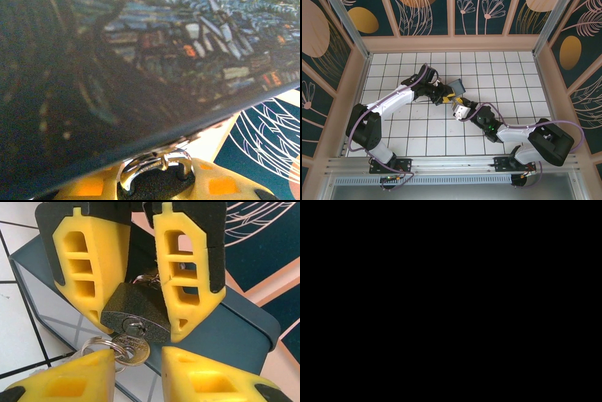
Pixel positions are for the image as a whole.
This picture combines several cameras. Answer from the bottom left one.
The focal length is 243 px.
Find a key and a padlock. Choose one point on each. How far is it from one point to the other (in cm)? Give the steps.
Key: at (136, 352), depth: about 11.1 cm
Padlock: at (133, 308), depth: about 10.8 cm
Difference in the image plane: about 2.1 cm
Depth difference = 11.1 - 10.8 = 0.3 cm
Distance = sqrt(difference in the image plane^2 + depth difference^2) = sqrt(2.1^2 + 0.3^2) = 2.1 cm
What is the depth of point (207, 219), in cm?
8.1
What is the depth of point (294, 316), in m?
0.489
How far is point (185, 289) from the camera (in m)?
0.106
